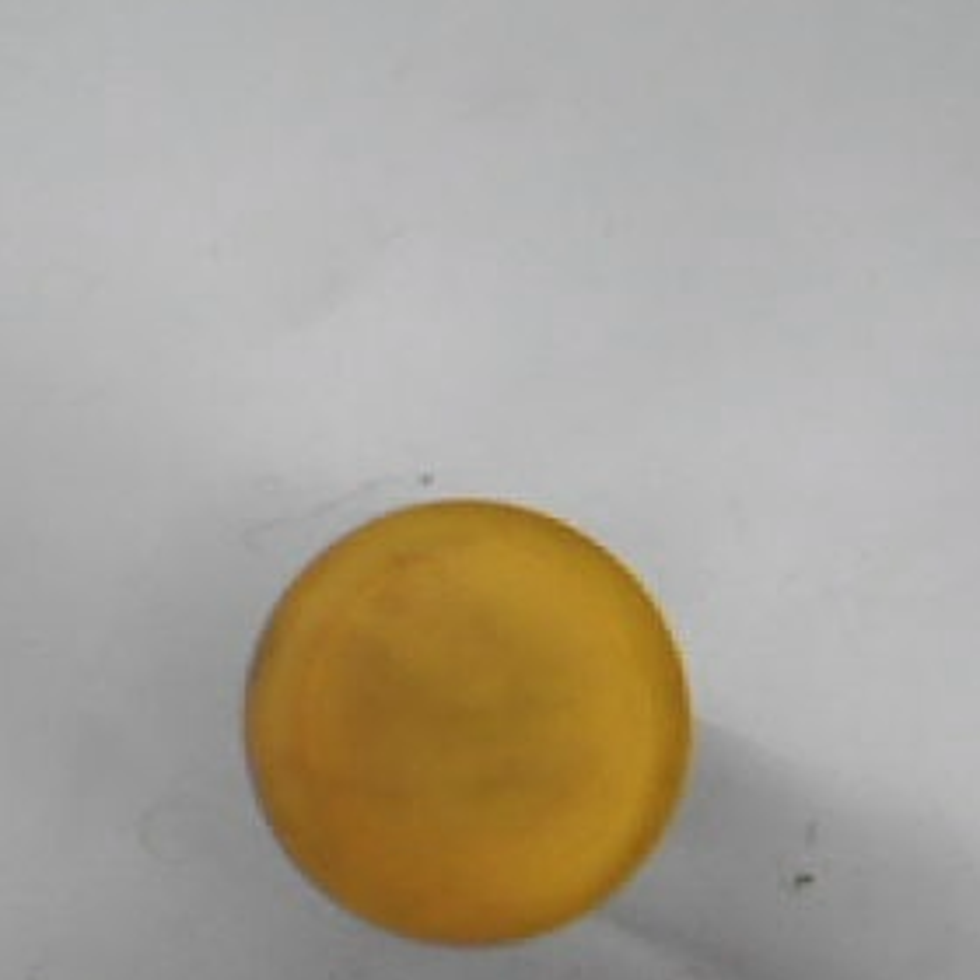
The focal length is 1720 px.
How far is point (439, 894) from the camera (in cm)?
14.7
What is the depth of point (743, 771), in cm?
22.8
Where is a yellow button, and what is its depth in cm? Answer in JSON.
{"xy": [467, 694], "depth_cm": 14.7}
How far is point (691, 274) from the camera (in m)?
0.228
